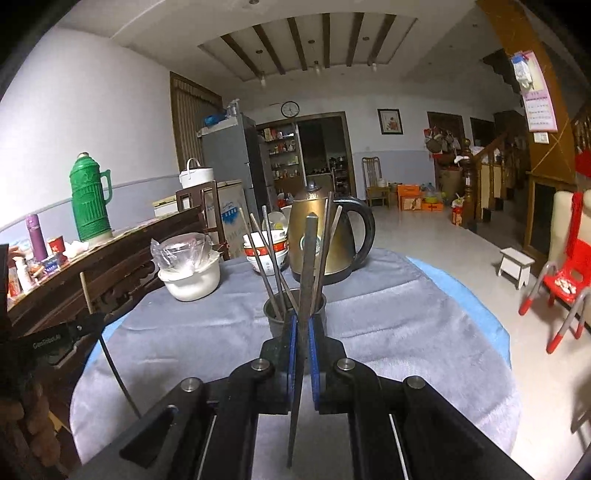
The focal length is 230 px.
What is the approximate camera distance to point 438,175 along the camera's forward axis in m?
3.88

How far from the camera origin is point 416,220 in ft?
9.97

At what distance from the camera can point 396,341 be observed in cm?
31.3

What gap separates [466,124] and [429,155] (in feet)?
4.52

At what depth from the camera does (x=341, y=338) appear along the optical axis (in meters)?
0.34

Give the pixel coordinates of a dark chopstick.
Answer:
(307, 265)

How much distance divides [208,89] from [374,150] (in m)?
3.24

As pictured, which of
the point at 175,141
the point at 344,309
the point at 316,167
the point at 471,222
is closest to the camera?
the point at 344,309

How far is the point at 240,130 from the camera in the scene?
2471mm

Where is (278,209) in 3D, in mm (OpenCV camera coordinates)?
(-355, -908, 3994)

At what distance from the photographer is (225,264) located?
2.440 feet

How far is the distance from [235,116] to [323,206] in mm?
2730

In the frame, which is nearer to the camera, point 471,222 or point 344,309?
point 344,309

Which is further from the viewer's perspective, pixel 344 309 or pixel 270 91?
pixel 270 91

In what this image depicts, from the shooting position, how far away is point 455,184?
3.46 m

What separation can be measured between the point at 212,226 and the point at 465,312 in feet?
5.48

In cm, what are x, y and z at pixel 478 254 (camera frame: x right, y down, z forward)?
(178.3, -6.0, 173.6)

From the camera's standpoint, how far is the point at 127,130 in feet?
4.36
